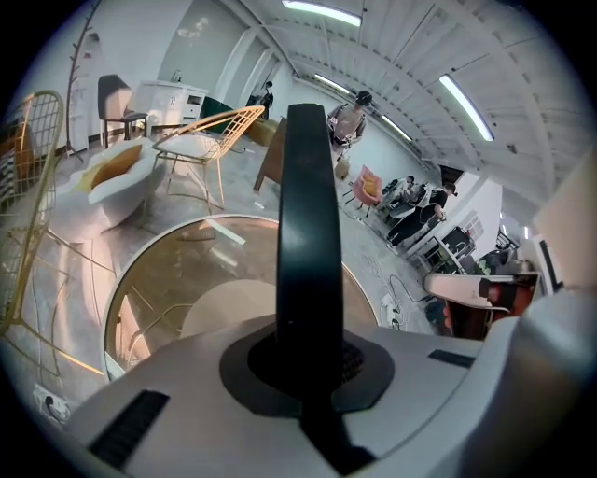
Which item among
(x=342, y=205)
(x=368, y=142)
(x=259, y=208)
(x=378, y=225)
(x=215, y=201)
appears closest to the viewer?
(x=215, y=201)

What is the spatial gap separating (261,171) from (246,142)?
7.362ft

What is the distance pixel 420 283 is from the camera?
7.237 feet

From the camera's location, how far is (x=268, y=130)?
288.7 cm

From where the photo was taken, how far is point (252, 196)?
132.8 centimetres

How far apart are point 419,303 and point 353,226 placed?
5.203 ft

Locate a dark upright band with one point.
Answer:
(307, 215)

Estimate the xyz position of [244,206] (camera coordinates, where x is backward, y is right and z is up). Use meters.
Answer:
(-1.166, -0.487, 0.308)

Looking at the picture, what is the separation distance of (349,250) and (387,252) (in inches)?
46.15

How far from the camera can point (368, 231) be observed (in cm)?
245.3

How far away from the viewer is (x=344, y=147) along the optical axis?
5.492ft

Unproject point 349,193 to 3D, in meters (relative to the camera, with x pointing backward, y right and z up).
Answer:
(-3.431, 1.239, 1.245)

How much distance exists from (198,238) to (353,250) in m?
1.586

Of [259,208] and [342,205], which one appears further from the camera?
[342,205]

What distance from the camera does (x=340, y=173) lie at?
4904 mm

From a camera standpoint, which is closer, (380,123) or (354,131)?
(354,131)

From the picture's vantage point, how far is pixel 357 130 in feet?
5.011

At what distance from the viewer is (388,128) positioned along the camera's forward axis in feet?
11.983
